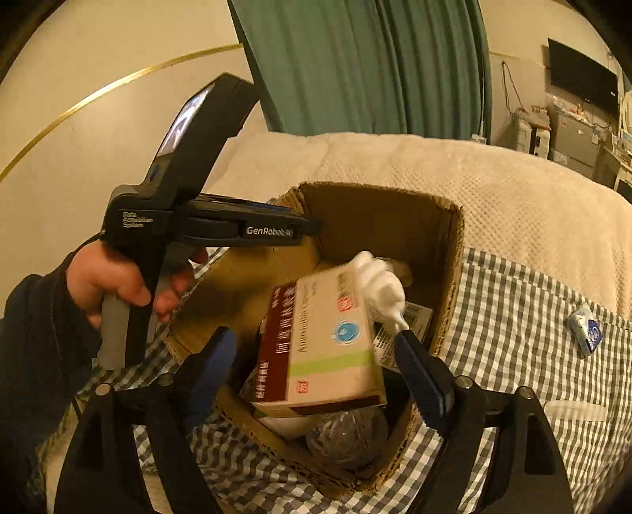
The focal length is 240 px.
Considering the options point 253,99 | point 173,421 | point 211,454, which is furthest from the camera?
point 211,454

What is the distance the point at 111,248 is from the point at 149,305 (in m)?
0.05

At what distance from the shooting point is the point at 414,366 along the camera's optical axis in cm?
8.2

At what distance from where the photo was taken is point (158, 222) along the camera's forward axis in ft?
0.33

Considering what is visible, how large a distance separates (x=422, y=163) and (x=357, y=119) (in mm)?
1269

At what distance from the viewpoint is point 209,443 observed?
22.9cm

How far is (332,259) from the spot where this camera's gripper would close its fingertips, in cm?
28.0

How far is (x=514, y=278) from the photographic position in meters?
0.27

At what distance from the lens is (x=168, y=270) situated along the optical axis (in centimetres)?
12.7

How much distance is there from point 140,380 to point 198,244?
0.36m

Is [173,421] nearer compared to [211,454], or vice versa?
[173,421]

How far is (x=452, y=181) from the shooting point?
40.0cm

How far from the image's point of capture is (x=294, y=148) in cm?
70.4

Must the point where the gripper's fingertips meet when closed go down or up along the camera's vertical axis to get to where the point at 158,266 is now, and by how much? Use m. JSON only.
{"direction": "up", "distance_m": 0.036}

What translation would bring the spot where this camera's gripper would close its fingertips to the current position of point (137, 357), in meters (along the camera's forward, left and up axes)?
(0.002, 0.129, -0.030)

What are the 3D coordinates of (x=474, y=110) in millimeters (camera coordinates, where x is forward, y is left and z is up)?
(1435, -1360, 1319)

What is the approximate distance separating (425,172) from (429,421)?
1.583ft

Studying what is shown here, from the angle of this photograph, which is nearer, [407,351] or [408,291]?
[407,351]

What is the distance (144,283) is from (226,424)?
0.24m

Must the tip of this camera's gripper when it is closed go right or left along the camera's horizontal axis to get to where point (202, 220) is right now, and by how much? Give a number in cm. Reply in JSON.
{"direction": "left", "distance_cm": 5.8}

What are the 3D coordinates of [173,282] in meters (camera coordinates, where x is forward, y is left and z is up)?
(0.136, 0.090, -0.011)

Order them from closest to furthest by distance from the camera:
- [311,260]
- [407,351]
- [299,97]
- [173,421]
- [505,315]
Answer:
[173,421] → [407,351] → [505,315] → [311,260] → [299,97]

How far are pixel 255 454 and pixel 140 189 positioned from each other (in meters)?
0.29

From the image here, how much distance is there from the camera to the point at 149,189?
0.329ft

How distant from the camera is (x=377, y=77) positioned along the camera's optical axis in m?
1.51

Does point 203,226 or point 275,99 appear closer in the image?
point 203,226

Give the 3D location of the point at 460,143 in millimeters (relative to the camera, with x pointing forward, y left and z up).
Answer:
(481, -367, 308)
